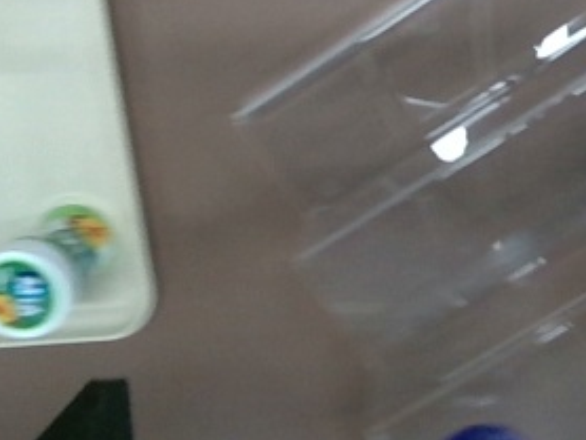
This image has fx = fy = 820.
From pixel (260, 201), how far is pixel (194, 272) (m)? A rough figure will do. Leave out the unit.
0.07
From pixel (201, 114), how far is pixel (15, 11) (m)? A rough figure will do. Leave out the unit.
0.13
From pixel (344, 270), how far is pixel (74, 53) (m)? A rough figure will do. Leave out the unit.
0.22
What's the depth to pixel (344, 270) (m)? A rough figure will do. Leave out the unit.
0.56
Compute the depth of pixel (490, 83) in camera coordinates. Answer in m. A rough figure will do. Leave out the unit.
0.50
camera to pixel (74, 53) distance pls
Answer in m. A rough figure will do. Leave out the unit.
0.53
